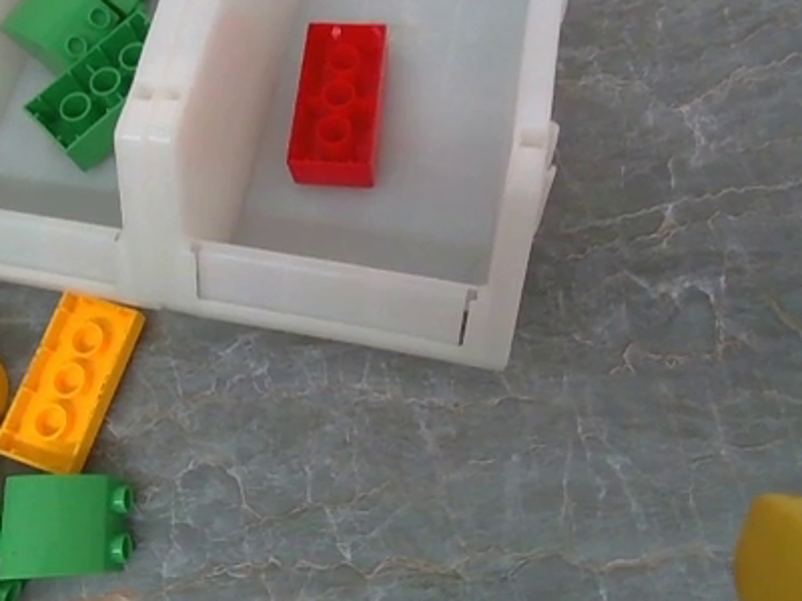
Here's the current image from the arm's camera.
To be placed on the green brick @ x=65, y=519, does the orange-yellow brick @ x=51, y=425 have to go down or up in the frame? Answer: down
Is the green brick @ x=65, y=519 skinnier than 80 mm? Answer: yes
